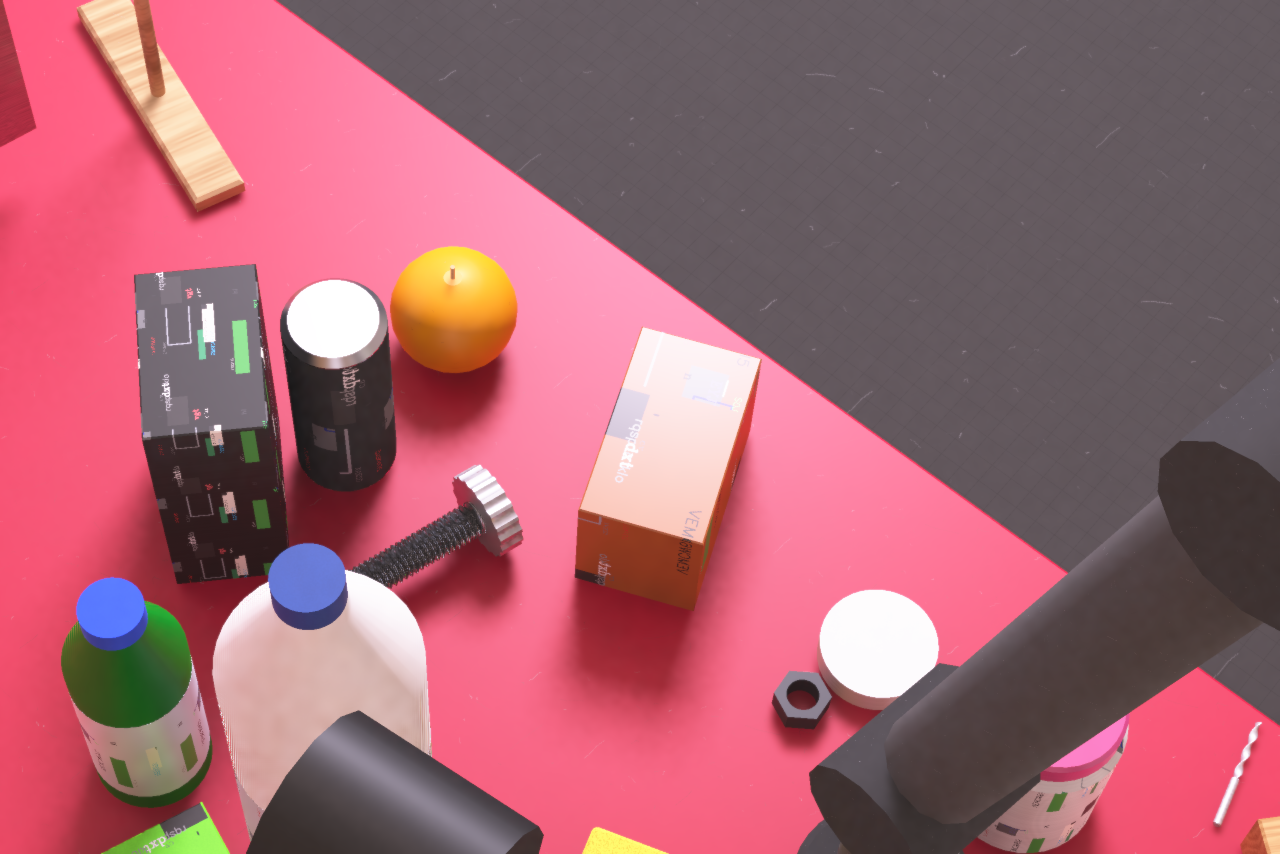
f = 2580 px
Determine the distance from the surface at (1113, 596) to the can at (340, 383). No need to be exact. Around 2 ft, point to point.
What distance separates the surface at (893, 103) from the camera? No need to be exact. Close to 7 ft.
In this image, which is closer: the bottle at (313, 668) or the nut at (806, 685)? The bottle sits closer.
If you measured from the camera, how much farther would the surface at (832, 21) be than the surface at (614, 410)? No need to be exact. by 3 ft
What distance separates the surface at (1154, 461) from the camera? No need to be exact. The camera is 7 ft from the surface at (1154, 461).
Figure out whether the can at (340, 383) or the surface at (554, 112) is nearer the camera. The can at (340, 383) is closer to the camera.
What's farther from the viewpoint: the surface at (1113, 596) or the surface at (462, 258)? The surface at (462, 258) is more distant.
Judging from the image, how far is the surface at (1154, 461) from the surface at (614, 410)? No need to be exact. Around 3 ft, point to point.
